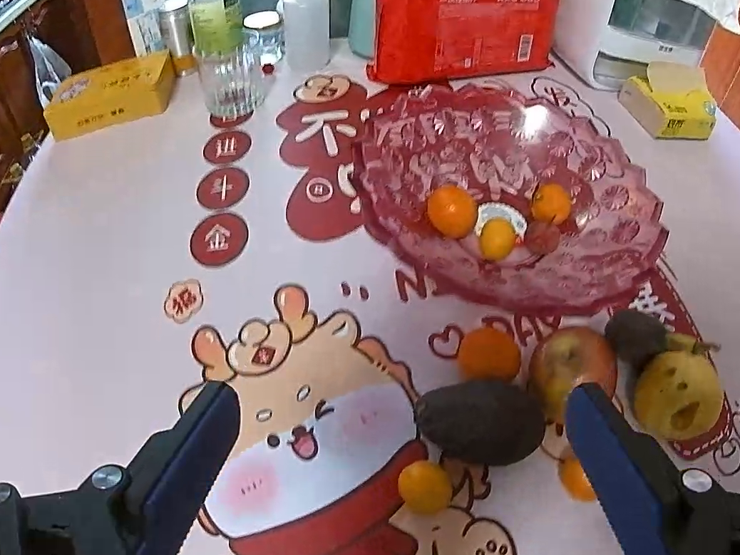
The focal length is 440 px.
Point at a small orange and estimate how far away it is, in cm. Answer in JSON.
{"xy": [453, 211], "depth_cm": 36.1}
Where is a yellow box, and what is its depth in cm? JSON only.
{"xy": [128, 89], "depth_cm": 44.8}
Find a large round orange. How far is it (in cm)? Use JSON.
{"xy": [552, 201], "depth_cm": 37.9}
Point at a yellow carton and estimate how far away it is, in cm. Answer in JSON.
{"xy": [671, 105], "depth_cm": 50.6}
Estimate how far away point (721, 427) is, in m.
0.289
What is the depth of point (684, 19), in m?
0.497
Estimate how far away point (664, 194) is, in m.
0.461
